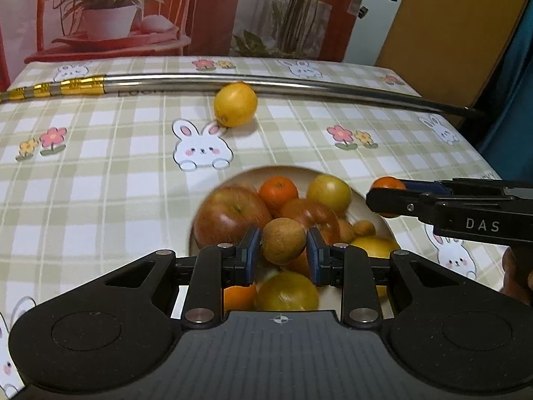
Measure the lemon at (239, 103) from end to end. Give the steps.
Real size ≈ 5.7 cm
Opposite edges: (213, 109), (257, 100)
Size in the image = √((257 − 213)² + (109 − 100)²) = 45 px
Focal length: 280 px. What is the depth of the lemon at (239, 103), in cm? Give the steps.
Distance = focal length × real size ÷ size in the image = 280 × 5.7 ÷ 45 = 35.5 cm
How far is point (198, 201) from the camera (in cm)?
27.2
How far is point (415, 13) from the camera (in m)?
0.609
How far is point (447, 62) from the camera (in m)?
0.626
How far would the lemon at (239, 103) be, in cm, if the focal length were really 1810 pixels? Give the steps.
Distance = focal length × real size ÷ size in the image = 1810 × 5.7 ÷ 45 = 229.3 cm
